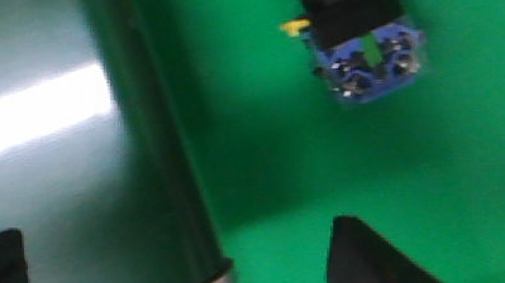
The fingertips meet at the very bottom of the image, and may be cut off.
[request] Say whether the arm needs to shift left or right to align with the green tray located at x=458, y=166.
[a] right
[b] left
[reply] a
[request] Still short of the green tray located at x=458, y=166 after the jaws advance 0.3 m straight ahead?
[a] No
[b] Yes
[reply] a
